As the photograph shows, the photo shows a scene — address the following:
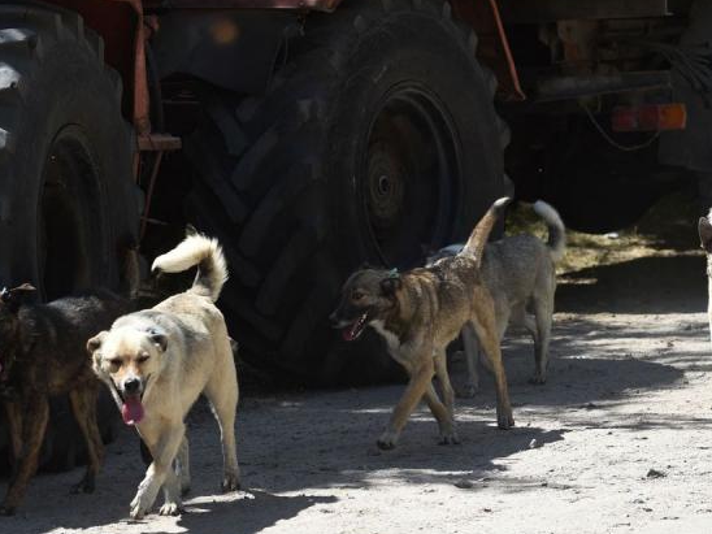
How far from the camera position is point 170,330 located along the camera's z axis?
1322cm

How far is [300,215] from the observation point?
17.3m

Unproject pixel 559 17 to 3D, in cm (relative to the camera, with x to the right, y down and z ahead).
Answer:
(119, -146, 2256)

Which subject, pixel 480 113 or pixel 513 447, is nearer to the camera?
pixel 513 447

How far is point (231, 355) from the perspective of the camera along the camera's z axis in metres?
14.5

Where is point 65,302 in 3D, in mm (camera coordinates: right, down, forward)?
(-1065, 129, 14157)

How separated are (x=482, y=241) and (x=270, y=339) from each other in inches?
42.0

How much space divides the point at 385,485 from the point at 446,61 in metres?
5.76

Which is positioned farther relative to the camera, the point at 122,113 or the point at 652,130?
the point at 652,130

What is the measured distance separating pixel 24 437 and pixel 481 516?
1.66 meters

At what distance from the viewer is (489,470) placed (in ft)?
47.7

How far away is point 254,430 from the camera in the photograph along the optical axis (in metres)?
16.4

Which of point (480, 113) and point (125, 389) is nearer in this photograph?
point (125, 389)

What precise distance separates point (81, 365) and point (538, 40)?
33.3ft

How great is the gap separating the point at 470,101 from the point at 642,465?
580 centimetres

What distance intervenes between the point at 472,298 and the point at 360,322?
146 cm

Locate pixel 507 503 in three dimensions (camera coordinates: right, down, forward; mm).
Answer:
(521, 815, 13277)

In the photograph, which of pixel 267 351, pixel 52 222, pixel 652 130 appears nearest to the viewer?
pixel 52 222

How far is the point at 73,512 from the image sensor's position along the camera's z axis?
13.4 meters

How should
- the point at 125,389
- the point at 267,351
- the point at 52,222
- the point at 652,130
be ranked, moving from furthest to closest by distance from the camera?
the point at 652,130
the point at 267,351
the point at 52,222
the point at 125,389

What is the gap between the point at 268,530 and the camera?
12664mm

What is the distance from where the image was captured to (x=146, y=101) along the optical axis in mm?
16184

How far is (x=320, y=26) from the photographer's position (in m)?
18.1
